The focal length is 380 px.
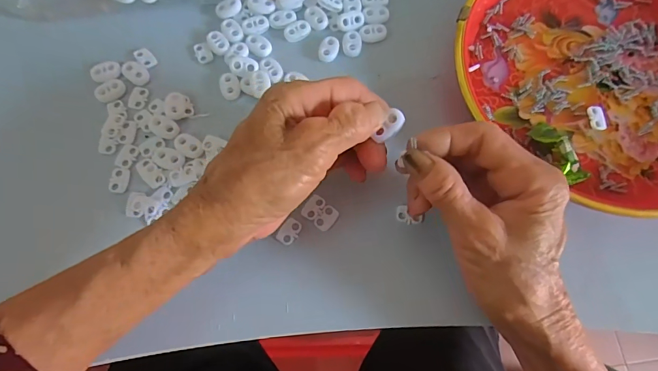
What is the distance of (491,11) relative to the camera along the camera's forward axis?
305 mm

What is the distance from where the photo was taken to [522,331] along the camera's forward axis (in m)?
0.204

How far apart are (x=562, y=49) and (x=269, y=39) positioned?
22.8 centimetres

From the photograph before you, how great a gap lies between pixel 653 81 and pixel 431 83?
0.162m

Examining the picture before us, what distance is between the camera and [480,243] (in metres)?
0.197

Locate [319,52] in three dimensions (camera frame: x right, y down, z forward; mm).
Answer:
(-7, -104, 299)

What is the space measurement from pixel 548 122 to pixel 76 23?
1.232 ft

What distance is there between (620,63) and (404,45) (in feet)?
0.531

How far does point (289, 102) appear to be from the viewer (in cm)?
20.0

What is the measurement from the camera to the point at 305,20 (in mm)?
308

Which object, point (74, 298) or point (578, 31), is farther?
point (578, 31)

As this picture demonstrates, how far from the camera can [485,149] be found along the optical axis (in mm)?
208

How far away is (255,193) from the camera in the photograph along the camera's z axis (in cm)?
18.0

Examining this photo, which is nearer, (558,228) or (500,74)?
(558,228)

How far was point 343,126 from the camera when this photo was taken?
0.642ft

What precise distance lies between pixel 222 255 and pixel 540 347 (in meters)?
0.175

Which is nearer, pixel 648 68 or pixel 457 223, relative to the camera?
pixel 457 223

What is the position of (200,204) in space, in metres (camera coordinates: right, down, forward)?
(-0.061, 0.009, 0.183)

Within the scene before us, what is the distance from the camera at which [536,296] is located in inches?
7.57

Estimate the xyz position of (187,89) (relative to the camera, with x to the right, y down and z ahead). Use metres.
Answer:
(-0.109, -0.073, 0.294)

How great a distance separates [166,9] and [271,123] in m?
0.189
